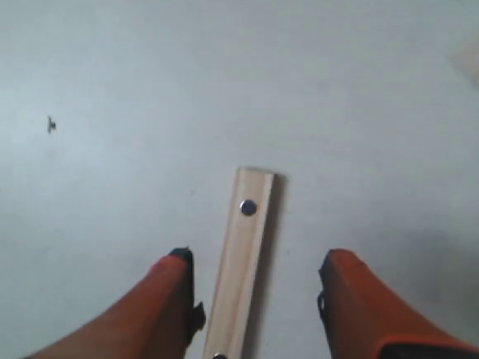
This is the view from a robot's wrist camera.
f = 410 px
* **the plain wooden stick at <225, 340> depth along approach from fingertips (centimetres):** 4.3
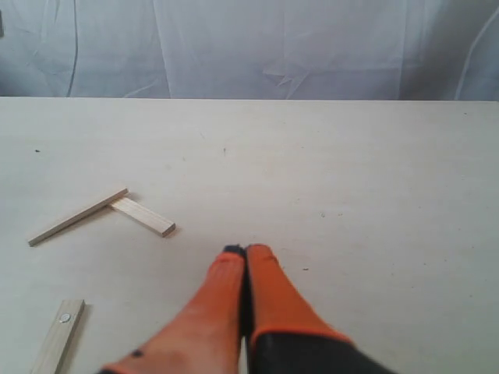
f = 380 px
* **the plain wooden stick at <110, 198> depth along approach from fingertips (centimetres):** 28.9
